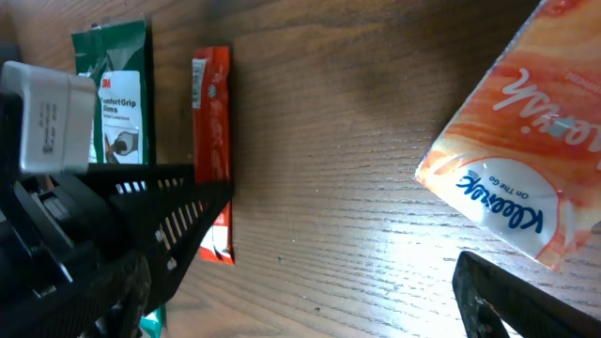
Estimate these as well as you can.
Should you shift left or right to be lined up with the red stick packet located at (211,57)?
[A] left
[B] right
[A] left
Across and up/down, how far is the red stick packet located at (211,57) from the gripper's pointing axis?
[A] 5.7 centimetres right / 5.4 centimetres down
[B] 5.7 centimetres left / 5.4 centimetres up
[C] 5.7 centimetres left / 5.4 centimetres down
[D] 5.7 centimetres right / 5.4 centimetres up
[B] 5.7 centimetres left / 5.4 centimetres up
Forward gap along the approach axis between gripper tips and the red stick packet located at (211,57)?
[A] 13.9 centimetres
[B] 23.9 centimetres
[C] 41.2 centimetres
[A] 13.9 centimetres
